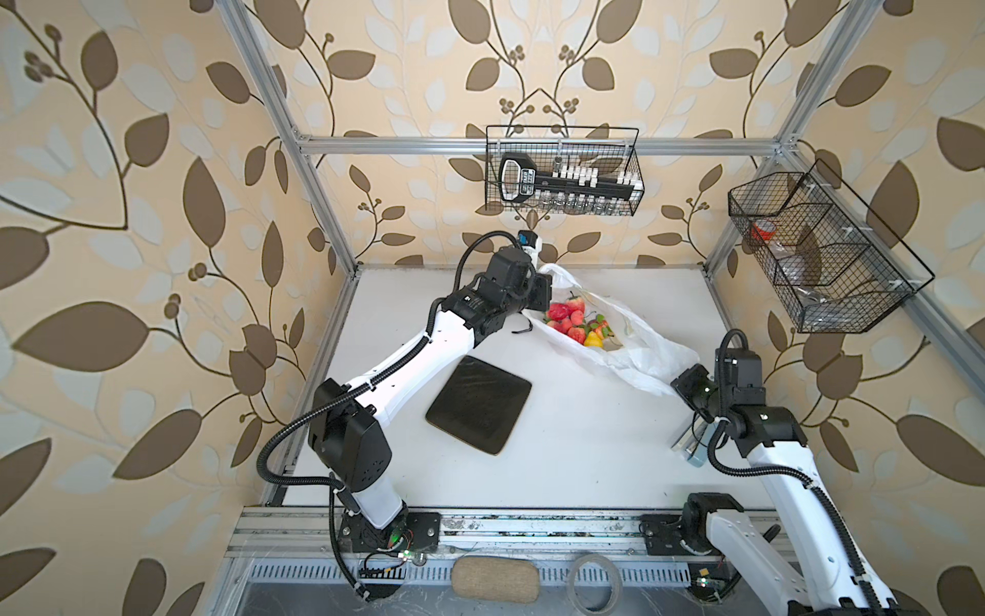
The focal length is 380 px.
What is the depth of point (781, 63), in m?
0.808
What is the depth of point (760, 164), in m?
0.979
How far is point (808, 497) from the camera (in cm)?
45.6
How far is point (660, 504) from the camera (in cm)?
79.5
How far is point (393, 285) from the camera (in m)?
1.206
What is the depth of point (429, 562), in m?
0.724
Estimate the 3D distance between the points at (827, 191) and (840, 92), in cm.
21.3
